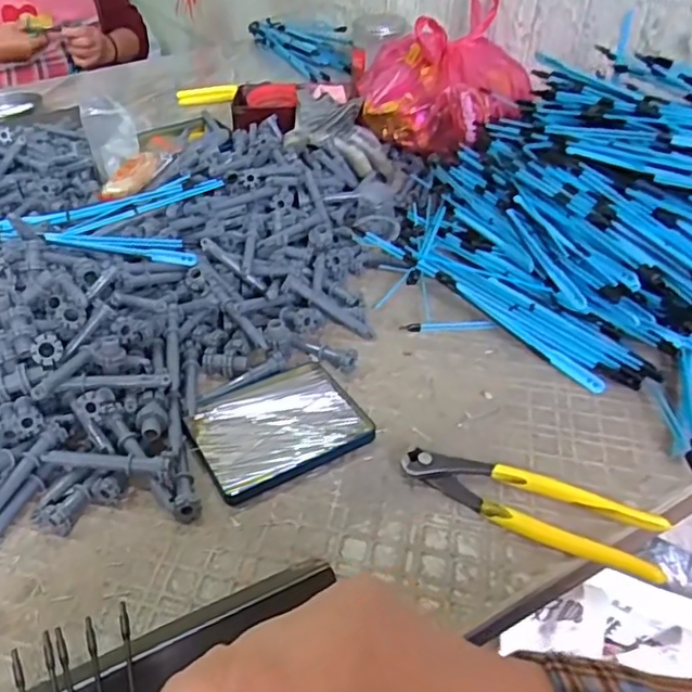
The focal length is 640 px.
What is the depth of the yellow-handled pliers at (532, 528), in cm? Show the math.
Edges: (407, 475), (657, 565)
Actual size across the view ~ 17.7 cm
Size in the image = sqrt((657 - 407)**2 + (565 - 475)**2) = 266 px
Distance = focal length * actual size / size in the image = 640 * 17.7 / 266 = 42.6 cm
